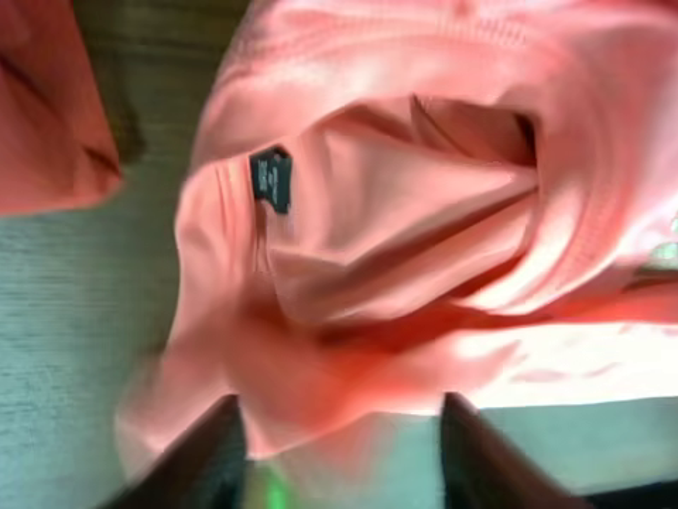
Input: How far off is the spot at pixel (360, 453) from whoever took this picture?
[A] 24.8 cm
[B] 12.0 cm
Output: A
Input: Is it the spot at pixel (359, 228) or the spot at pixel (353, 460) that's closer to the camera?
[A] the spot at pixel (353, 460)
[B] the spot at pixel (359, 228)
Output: B
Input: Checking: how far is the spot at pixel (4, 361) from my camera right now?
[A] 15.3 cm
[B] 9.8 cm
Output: A
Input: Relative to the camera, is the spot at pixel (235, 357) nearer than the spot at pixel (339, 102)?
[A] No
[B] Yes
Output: A
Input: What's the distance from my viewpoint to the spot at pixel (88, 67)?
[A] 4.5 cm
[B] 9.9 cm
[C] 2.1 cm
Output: B
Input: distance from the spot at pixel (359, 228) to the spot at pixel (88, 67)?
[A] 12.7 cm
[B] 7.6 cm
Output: B
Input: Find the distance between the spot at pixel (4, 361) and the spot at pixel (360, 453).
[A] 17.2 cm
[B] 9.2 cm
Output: A
